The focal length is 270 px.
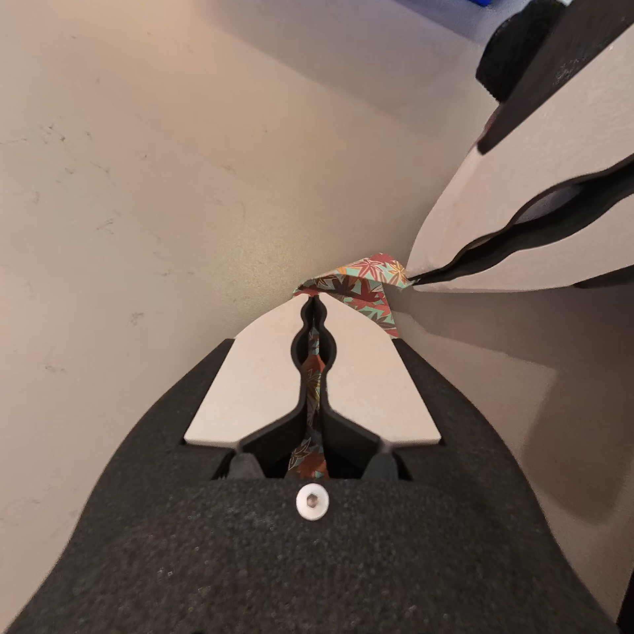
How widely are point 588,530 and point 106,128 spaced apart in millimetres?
342

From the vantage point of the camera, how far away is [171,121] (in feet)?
0.54

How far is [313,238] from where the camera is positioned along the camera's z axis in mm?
154

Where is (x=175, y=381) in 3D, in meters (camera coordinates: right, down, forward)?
(-0.073, 0.033, 0.137)

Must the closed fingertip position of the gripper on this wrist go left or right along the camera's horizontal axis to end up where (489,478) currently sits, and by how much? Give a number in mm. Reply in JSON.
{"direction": "right", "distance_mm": 38}

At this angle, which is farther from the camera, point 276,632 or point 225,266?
point 225,266

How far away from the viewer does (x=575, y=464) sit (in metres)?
0.14

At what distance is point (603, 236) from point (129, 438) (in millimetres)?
146

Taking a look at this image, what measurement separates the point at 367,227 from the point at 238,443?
0.13m

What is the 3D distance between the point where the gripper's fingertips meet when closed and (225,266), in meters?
0.05

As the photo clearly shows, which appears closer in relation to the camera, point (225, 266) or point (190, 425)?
point (190, 425)

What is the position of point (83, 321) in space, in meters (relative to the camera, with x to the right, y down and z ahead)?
(-0.123, 0.002, 0.140)

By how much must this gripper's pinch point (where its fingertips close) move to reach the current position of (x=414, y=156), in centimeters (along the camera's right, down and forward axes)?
(6.2, -9.0, 2.3)

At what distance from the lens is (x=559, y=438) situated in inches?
5.47

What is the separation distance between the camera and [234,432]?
0.213ft

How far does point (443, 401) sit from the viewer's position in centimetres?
7.3

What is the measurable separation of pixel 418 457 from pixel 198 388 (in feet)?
0.20

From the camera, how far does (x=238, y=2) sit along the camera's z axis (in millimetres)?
181

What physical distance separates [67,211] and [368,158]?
0.18 metres

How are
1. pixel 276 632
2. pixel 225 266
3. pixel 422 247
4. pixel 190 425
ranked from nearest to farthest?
pixel 276 632, pixel 190 425, pixel 422 247, pixel 225 266

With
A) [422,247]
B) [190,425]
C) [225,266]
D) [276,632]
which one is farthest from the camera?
[225,266]

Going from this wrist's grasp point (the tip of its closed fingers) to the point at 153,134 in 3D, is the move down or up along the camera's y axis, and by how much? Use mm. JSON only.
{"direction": "up", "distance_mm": 101}

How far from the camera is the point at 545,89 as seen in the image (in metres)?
0.07

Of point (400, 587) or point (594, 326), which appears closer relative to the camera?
point (400, 587)

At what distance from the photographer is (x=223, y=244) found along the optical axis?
15.1 centimetres

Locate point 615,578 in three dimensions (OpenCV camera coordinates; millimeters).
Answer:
(143, 126, 128)

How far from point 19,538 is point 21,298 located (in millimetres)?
114
